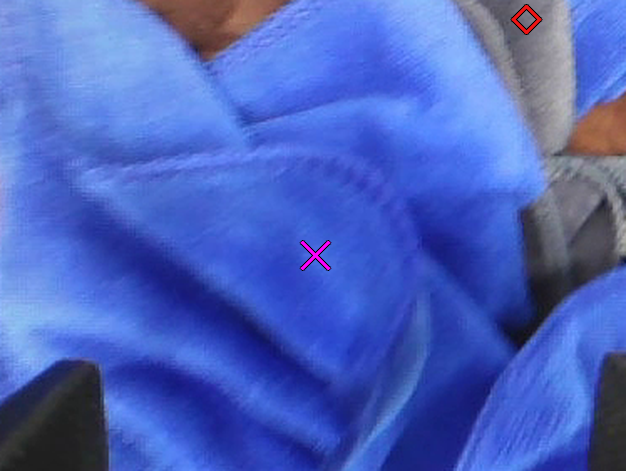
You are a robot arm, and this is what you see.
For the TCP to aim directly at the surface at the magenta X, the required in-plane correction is 6 mm left and 0 mm up.
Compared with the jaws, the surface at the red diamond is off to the right.
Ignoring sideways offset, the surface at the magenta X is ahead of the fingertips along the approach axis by 56 mm.
